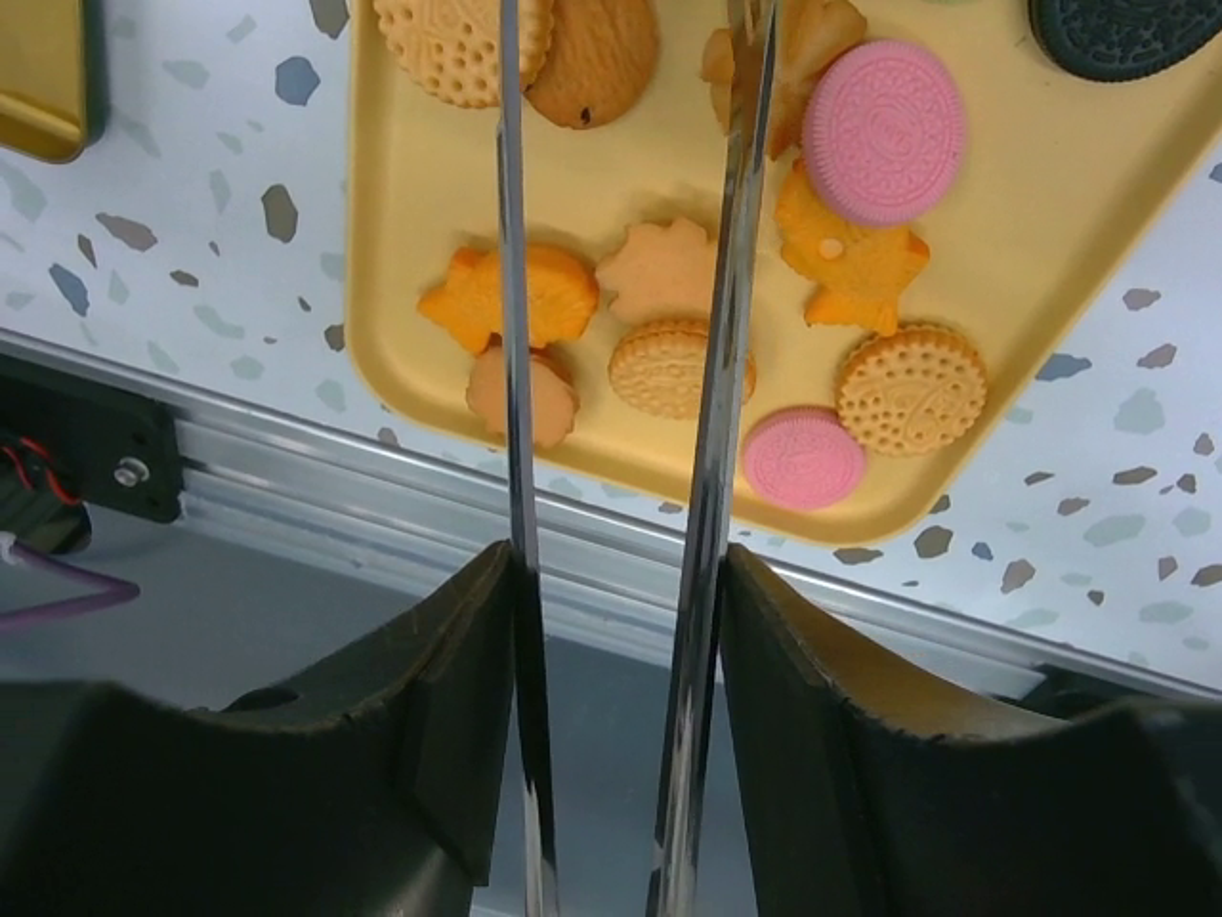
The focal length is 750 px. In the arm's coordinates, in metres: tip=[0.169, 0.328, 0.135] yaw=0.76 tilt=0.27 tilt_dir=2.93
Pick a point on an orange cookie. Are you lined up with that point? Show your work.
Orange cookie: at (863, 266)
Going straight down, the gripper lands at: (674, 321)
Error right in the picture ~ 0.055 m
Error up in the picture ~ 0.020 m
Picture right, in the arm's axes = (cos(yaw), sin(yaw)) = (cos(0.76), sin(0.76)) = (0.725, 0.689)
Picture up, in the arm's axes = (-sin(yaw), cos(yaw)) = (-0.689, 0.725)
Move = error right * picture right + error up * picture up = 0.055 * (0.725, 0.689) + 0.020 * (-0.689, 0.725) = (0.026, 0.052) m
Target = tip + move = (0.169, 0.328) + (0.026, 0.052) = (0.195, 0.380) m
Distance to move = sqrt(0.026**2 + 0.052**2) = 0.058 m
Lined up (within 0.02 m)? 0.058 >= 0.02, so no
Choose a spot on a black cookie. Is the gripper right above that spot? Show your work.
Black cookie: at (1100, 39)
Going straight down, the gripper lands at: (674, 321)
Error right in the picture ~ 0.098 m
Error up in the picture ~ 0.078 m
Picture right, in the arm's axes = (cos(yaw), sin(yaw)) = (cos(0.76), sin(0.76)) = (0.725, 0.689)
Picture up, in the arm's axes = (-sin(yaw), cos(yaw)) = (-0.689, 0.725)
Move = error right * picture right + error up * picture up = 0.098 * (0.725, 0.689) + 0.078 * (-0.689, 0.725) = (0.017, 0.124) m
Target = tip + move = (0.169, 0.328) + (0.017, 0.124) = (0.186, 0.452) m
Distance to move = sqrt(0.017**2 + 0.124**2) = 0.125 m
Lined up (within 0.02 m)? 0.125 >= 0.02, so no
